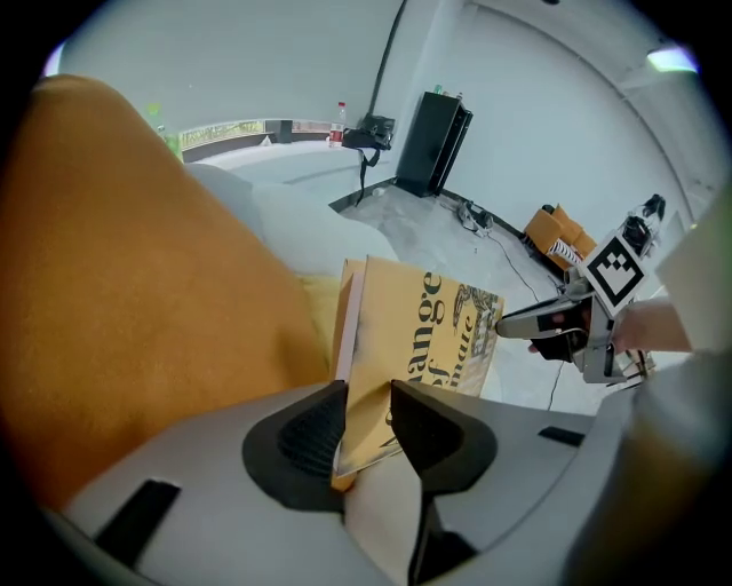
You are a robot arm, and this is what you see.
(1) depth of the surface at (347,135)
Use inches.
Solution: Approx. 30.4 in
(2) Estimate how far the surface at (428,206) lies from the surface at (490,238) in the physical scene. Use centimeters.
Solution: Approx. 71.1 cm
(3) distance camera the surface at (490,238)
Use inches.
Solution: Approx. 59.0 in
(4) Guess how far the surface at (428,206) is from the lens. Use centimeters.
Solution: Approx. 154.5 cm
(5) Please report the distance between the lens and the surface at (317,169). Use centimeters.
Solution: Approx. 62.8 cm
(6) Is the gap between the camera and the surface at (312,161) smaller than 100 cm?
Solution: Yep
